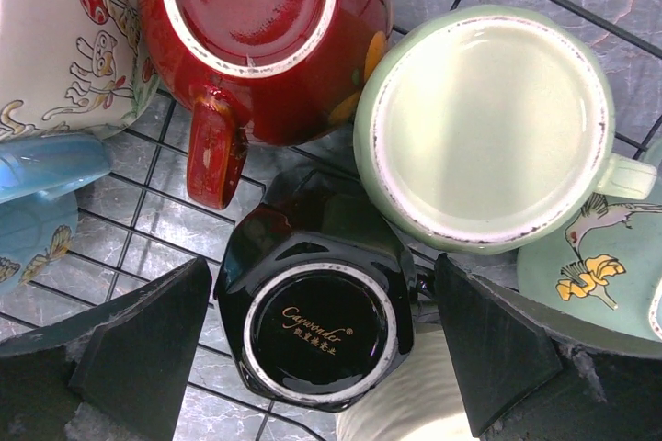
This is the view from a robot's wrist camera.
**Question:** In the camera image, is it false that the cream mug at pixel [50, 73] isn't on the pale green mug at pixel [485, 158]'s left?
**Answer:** yes

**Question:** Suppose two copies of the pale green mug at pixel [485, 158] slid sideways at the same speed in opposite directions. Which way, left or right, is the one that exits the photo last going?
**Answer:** left

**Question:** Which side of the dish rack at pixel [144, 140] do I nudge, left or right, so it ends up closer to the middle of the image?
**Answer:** left

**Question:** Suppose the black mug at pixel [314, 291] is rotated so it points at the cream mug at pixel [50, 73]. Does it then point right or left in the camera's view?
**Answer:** left

